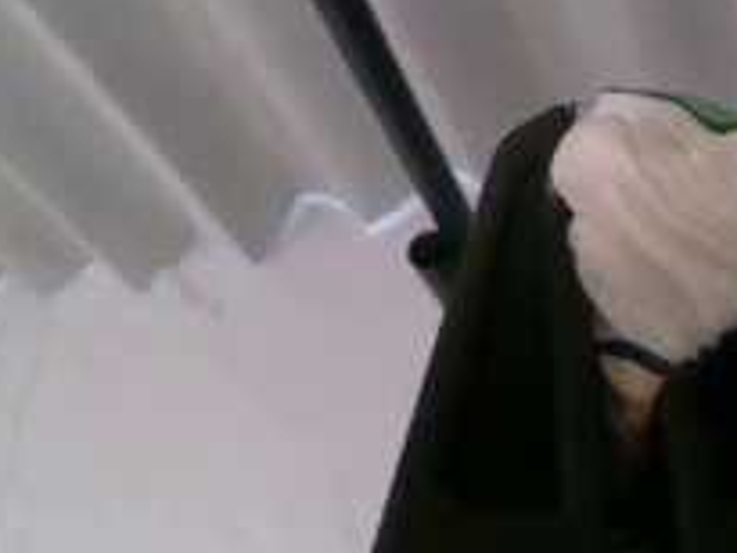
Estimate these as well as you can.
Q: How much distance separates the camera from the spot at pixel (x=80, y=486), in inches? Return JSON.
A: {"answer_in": 60.1}
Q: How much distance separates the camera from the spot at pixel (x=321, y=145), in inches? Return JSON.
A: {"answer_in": 58.6}
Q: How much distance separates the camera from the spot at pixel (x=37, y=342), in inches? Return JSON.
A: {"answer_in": 65.7}
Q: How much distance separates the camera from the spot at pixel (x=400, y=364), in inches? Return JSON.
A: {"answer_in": 56.8}
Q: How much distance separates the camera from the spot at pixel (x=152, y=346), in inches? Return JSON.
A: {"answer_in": 62.8}
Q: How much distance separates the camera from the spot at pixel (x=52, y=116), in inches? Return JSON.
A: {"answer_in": 56.0}
